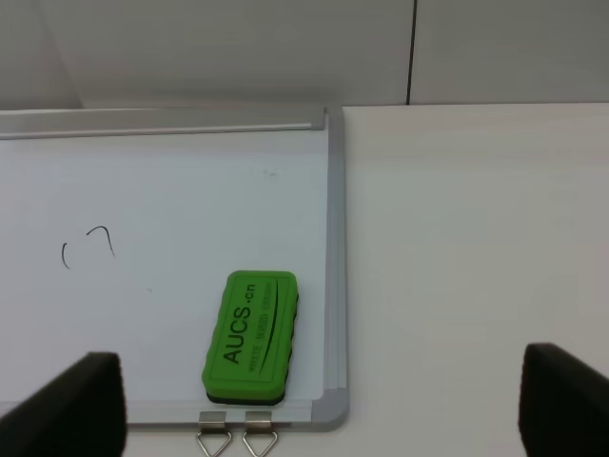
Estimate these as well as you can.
1. Measured side to side, is the eraser larger than 4 centimeters? (Y/N)
Y
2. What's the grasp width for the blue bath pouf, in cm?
not found
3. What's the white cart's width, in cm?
white cart not found
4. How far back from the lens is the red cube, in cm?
no red cube visible
